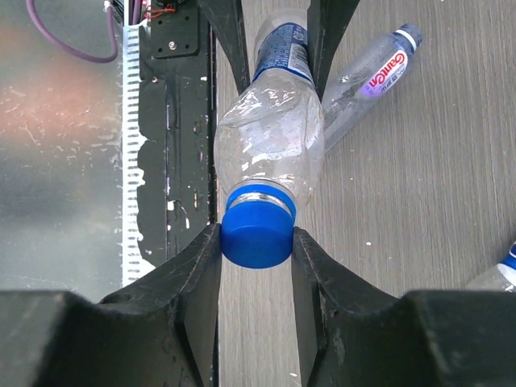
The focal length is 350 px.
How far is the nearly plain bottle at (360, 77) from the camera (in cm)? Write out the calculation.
Real span ≈ 5.2 cm
Edges: (348, 65), (380, 98)
Span in pixels = sqrt((380 - 348)^2 + (98 - 65)^2) = 46 px
Distance = focal length * real span / span in pixels = 350 * 5.2 / 46 = 39.6 cm
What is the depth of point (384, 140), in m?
0.421
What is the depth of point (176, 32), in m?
0.477
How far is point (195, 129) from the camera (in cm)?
47.1
